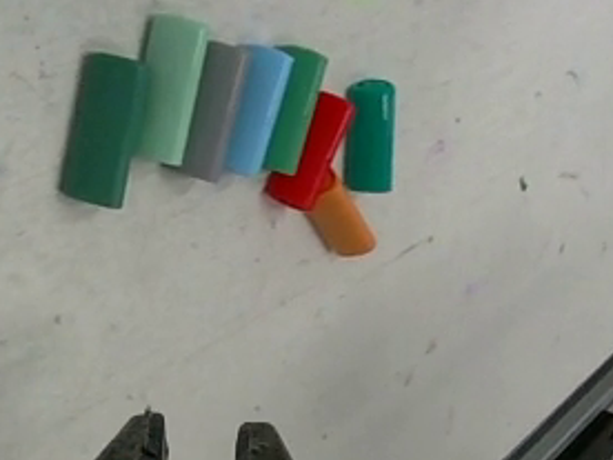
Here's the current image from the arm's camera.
Relative to the camera, the point at 367,358 sits at a depth of 30.1 cm.
The camera's distance to the point at 340,158 comes out to 25.3 cm.
The direct distance between the point at 38,443 and the point at 89,398 works out to 1.6 cm.
The z-distance from the camera to the point at 363,227 is 25.5 cm.
The photo places the point at 89,398 at a depth of 20.6 cm.
Between the point at 98,267 and the point at 400,92, the one closer to the camera is the point at 98,267.
The distance between the lens and the point at 38,443 is 19.7 cm.
